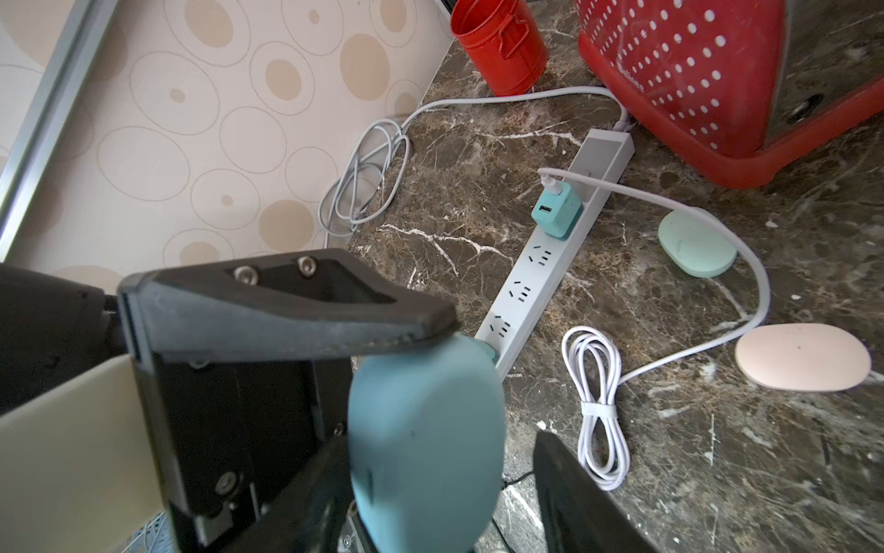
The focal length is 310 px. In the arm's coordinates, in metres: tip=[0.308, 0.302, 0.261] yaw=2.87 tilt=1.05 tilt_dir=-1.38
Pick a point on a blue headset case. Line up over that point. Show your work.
Blue headset case: pixel (426, 440)
Going straight down, the gripper lands at: (613, 436)
Error right in the image ≈ 0.012 m (measured in the arm's xy plane; from this camera angle, the point appears left of the landing spot)
Error up in the image ≈ 0.003 m
Image right, in the arm's axes = (cos(yaw), sin(yaw)) = (cos(2.87), sin(2.87)) = (-0.963, 0.268)
Image up, in the arm's axes = (-sin(yaw), cos(yaw)) = (-0.268, -0.963)
Move = error right × image right + error up × image up = 0.012 × (-0.963, 0.268) + 0.003 × (-0.268, -0.963) = (-0.012, 0.000) m
New position = tip + move = (0.308, 0.302) + (-0.012, 0.000) = (0.296, 0.302) m
Distance to move = √((-0.012)² + 0.000²) = 0.012 m
Lined up before moving (within 0.02 m)? 0.012 < 0.02, so yes
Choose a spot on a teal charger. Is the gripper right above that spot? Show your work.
Teal charger: pixel (557, 211)
Going straight down, the gripper lands at: (613, 436)
Error right in the image ≈ 0.003 m
Error up in the image ≈ 0.176 m
Image right, in the arm's axes = (cos(yaw), sin(yaw)) = (cos(2.87), sin(2.87)) = (-0.963, 0.268)
Image up, in the arm's axes = (-sin(yaw), cos(yaw)) = (-0.268, -0.963)
Move = error right × image right + error up × image up = 0.003 × (-0.963, 0.268) + 0.176 × (-0.268, -0.963) = (-0.050, -0.169) m
New position = tip + move = (0.308, 0.302) + (-0.050, -0.169) = (0.258, 0.133) m
Distance to move = √((-0.050)² + (-0.169)²) = 0.176 m
Lined up (within 0.02 m)? 0.176 ≥ 0.02, so no
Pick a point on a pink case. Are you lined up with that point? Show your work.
Pink case: pixel (804, 356)
Going straight down, the gripper lands at: (613, 436)
Error right in the image ≈ 0.126 m
Error up in the image ≈ 0.047 m
Image right, in the arm's axes = (cos(yaw), sin(yaw)) = (cos(2.87), sin(2.87)) = (-0.963, 0.268)
Image up, in the arm's axes = (-sin(yaw), cos(yaw)) = (-0.268, -0.963)
Move = error right × image right + error up × image up = 0.126 × (-0.963, 0.268) + 0.047 × (-0.268, -0.963) = (-0.134, -0.011) m
New position = tip + move = (0.308, 0.302) + (-0.134, -0.011) = (0.174, 0.291) m
Distance to move = √((-0.134)² + (-0.011)²) = 0.134 m
Lined up (within 0.02 m)? 0.134 ≥ 0.02, so no
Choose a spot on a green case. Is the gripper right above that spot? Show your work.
Green case: pixel (695, 244)
Going straight down, the gripper lands at: (613, 436)
Error right in the image ≈ 0.093 m
Error up in the image ≈ 0.135 m
Image right, in the arm's axes = (cos(yaw), sin(yaw)) = (cos(2.87), sin(2.87)) = (-0.963, 0.268)
Image up, in the arm's axes = (-sin(yaw), cos(yaw)) = (-0.268, -0.963)
Move = error right × image right + error up × image up = 0.093 × (-0.963, 0.268) + 0.135 × (-0.268, -0.963) = (-0.126, -0.105) m
New position = tip + move = (0.308, 0.302) + (-0.126, -0.105) = (0.182, 0.197) m
Distance to move = √((-0.126)² + (-0.105)²) = 0.164 m
Lined up (within 0.02 m)? 0.164 ≥ 0.02, so no
